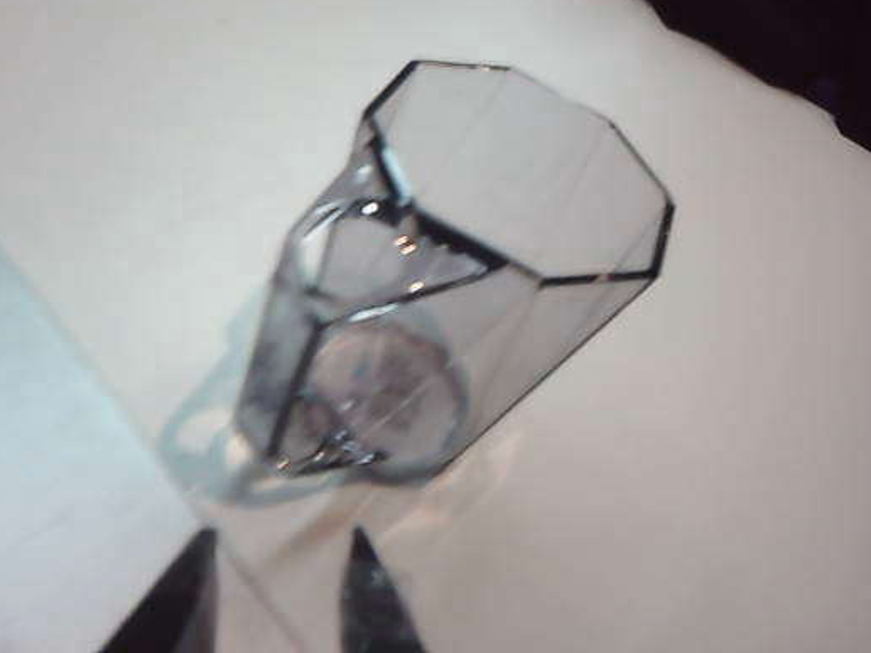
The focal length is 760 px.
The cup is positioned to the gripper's right.
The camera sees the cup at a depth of 15.9 centimetres.
